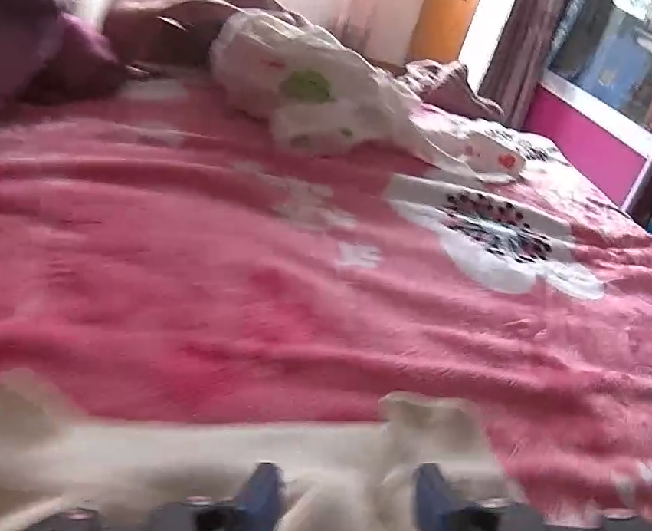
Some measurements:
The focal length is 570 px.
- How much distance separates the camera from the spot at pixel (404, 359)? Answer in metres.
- 0.328 metres.
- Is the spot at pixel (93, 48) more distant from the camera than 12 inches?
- Yes.
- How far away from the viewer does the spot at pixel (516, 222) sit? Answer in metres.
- 0.578 metres.
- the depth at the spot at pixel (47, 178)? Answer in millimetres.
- 422 millimetres.
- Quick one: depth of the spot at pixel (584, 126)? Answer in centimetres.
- 177.7 centimetres.
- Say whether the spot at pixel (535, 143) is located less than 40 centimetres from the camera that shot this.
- No.
